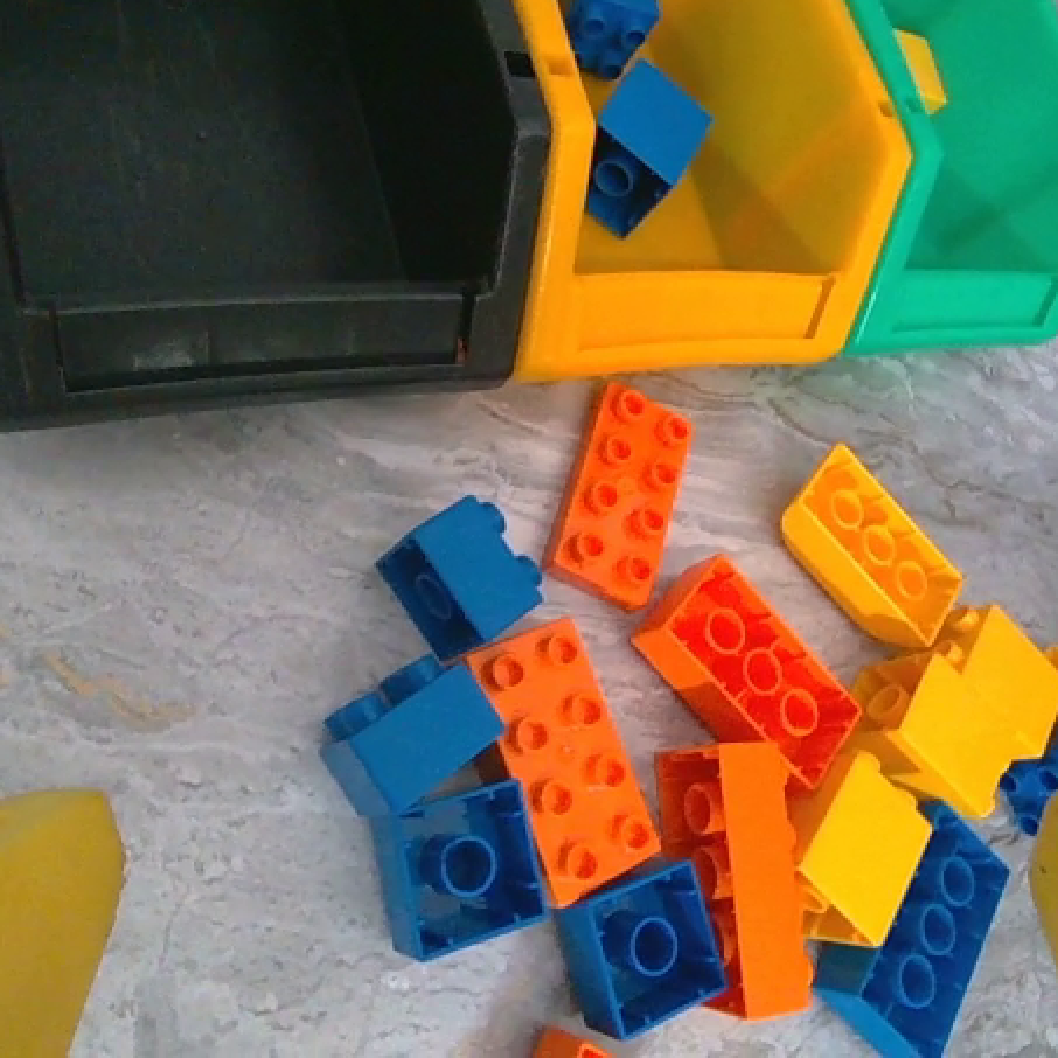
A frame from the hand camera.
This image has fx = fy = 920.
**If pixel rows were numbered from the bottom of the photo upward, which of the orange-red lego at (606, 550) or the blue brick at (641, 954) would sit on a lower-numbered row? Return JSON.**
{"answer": "the blue brick"}

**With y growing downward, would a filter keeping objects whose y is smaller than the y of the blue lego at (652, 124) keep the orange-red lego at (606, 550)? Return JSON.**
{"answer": "no"}

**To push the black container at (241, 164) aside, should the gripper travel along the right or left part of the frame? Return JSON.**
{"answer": "left"}

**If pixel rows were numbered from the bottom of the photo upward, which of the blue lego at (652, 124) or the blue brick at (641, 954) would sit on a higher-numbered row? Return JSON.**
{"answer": "the blue lego"}

